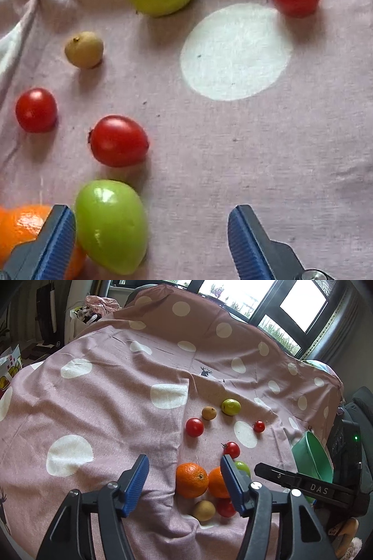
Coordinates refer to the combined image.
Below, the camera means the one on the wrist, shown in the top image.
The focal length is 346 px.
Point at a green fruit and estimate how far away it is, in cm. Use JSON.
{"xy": [111, 226], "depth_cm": 14.2}
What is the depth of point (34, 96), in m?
0.215
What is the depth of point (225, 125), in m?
0.176
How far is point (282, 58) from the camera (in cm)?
17.9
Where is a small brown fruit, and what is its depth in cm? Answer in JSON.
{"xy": [85, 50], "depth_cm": 22.0}
